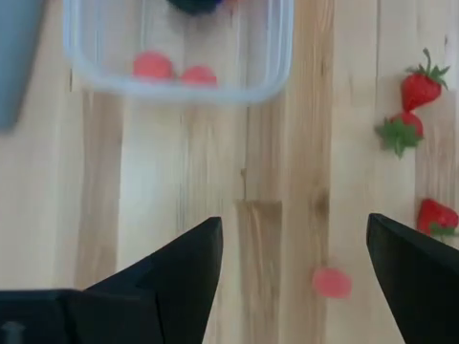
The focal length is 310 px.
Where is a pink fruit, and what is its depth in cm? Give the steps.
Position in the image: (331, 280)
Edges: (313, 283), (351, 283)
Span in pixels = 351 - 313 = 38 px
Actual span ≈ 3.2 cm
Depth = focal length · actual span / span in pixels = 310 · 3.2 / 38 = 26.1 cm
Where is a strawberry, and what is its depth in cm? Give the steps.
Position in the image: (425, 84)
Edges: (410, 74), (437, 97)
Span in pixels = √((437 - 410)² + (97 - 74)²) = 35 px
Actual span ≈ 3.1 cm
Depth = focal length · actual span / span in pixels = 310 · 3.1 / 35 = 27.5 cm
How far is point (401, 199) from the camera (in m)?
0.29
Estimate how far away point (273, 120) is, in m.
0.27
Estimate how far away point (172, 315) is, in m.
0.07
